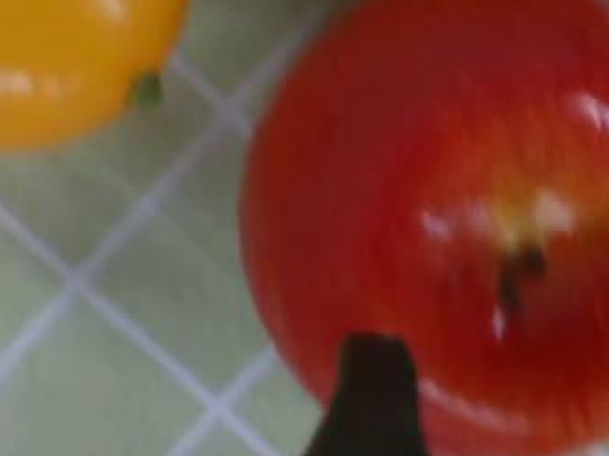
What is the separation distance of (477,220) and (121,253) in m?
0.09

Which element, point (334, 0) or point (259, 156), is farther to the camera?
point (334, 0)

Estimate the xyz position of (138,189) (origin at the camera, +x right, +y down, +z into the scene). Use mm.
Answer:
(-34, -8, 225)

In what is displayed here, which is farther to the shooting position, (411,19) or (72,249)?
(72,249)

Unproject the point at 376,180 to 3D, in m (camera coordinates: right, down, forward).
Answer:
(0.011, -0.007, 0.163)

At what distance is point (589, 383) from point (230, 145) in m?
0.09

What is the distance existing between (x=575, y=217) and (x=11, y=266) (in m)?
0.12

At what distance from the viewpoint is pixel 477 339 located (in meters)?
0.16

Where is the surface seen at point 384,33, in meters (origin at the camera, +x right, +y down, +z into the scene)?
(0.012, -0.030, 0.169)

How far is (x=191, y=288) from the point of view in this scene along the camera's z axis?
0.751ft

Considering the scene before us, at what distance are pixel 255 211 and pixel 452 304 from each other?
36 millimetres

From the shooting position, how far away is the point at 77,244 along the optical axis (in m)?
0.23

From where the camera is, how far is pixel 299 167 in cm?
17.0

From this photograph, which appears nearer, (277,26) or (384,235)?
(384,235)

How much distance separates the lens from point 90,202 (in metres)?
0.23

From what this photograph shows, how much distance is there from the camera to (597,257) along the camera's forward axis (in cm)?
16.3

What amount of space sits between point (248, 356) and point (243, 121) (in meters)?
0.05

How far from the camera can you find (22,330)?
230 mm

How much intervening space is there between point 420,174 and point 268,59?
0.229 ft

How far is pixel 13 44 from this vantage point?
171 mm

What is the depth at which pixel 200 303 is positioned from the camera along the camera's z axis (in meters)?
0.23
